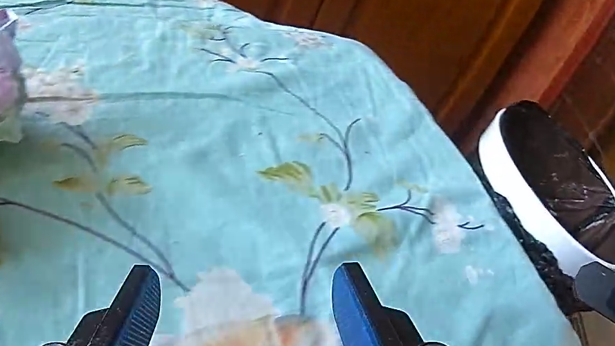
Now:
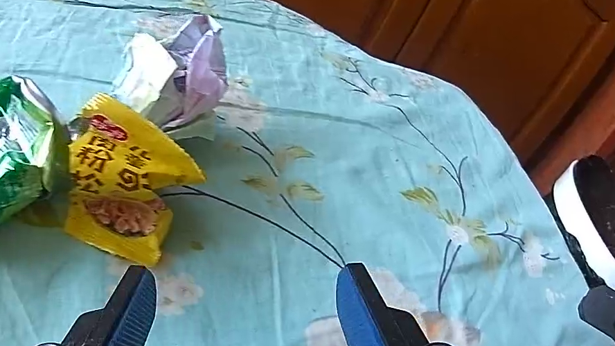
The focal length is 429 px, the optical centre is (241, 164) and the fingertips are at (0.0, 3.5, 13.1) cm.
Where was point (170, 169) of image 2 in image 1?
out of view
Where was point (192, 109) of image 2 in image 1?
out of view
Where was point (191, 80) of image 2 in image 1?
out of view
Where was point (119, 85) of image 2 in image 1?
out of view
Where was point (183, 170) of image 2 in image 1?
out of view
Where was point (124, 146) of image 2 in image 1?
out of view
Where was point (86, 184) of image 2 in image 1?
out of view
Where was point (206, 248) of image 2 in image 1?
[5, 263]
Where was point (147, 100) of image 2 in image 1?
out of view
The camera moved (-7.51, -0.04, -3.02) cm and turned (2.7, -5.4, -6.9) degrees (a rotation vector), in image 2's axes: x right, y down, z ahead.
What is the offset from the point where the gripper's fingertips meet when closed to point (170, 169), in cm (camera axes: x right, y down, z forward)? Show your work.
Same point in image 1: out of view, so can't triangulate
Depth by eye ≈ 17.5 cm
Right of the camera = (x - centre x) · depth / focal length = (170 - 241) · 17.5 / 429 = -2.9 cm
Down from the camera = (y - centre y) · depth / focal length = (169 - 164) · 17.5 / 429 = 0.2 cm
Offset = (right, down, depth) - fingertips = (-2.9, 0.2, 17.5) - (0.0, 3.5, 13.1) = (-2.9, -3.3, 4.4) cm
Between the fingers? no
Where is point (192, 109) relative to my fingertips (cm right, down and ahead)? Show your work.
Same point in image 1: out of view, so can't triangulate
Depth by eye ≈ 21.1 cm
Right of the camera = (x - centre x) · depth / focal length = (192 - 241) · 21.1 / 429 = -2.4 cm
Down from the camera = (y - centre y) · depth / focal length = (109 - 164) · 21.1 / 429 = -2.7 cm
Offset = (right, down, depth) - fingertips = (-2.4, -2.7, 21.1) - (0.0, 3.5, 13.1) = (-2.4, -6.2, 8.0) cm
Between the fingers? no
